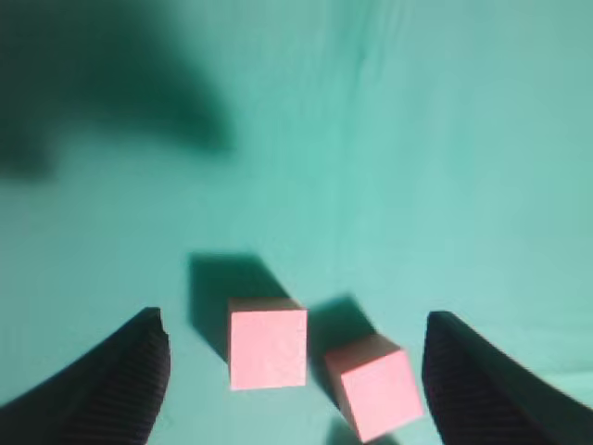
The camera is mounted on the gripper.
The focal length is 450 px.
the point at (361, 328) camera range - 21.0 cm.
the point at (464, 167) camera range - 22.4 cm.
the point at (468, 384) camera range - 9.3 cm.
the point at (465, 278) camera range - 22.2 cm.
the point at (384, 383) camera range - 18.2 cm.
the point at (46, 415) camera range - 7.1 cm.
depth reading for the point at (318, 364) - 20.7 cm.
